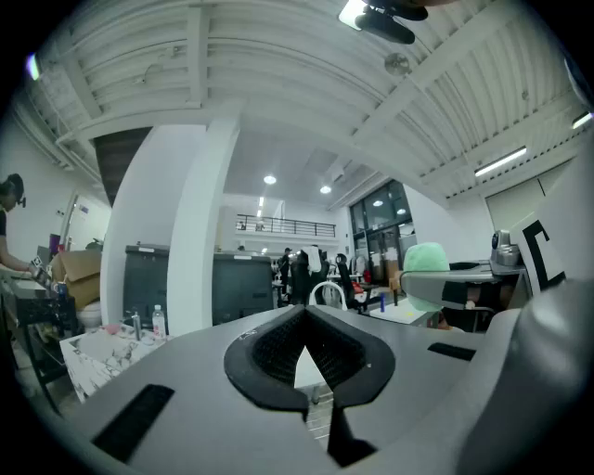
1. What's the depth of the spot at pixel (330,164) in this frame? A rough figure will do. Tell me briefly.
Roughly 16ft.
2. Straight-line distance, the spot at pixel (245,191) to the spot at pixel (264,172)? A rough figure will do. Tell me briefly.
Roughly 5ft.
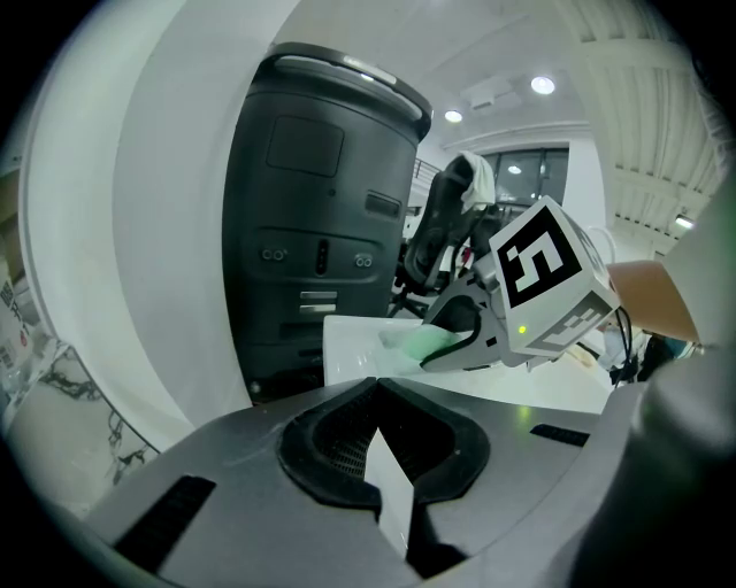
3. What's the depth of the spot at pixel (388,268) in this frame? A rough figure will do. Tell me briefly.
Roughly 2ft.
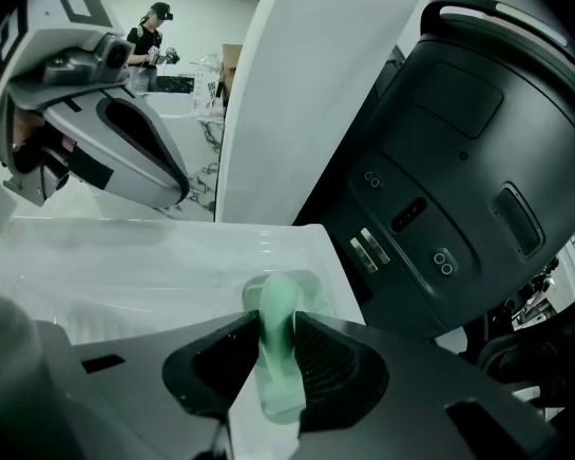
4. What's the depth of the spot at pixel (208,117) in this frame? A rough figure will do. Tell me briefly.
Roughly 1ft.
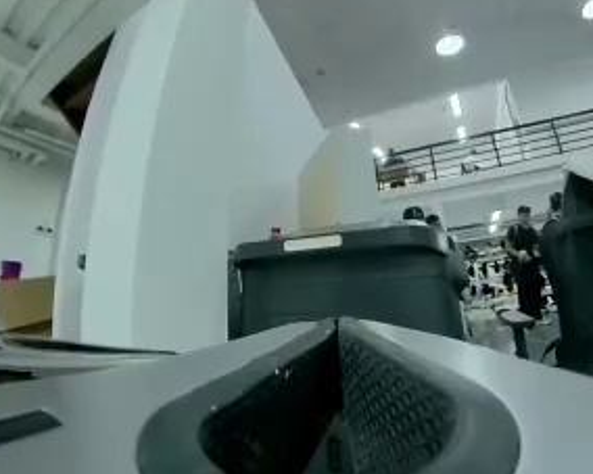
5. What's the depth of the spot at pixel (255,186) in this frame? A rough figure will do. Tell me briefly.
Roughly 7ft.
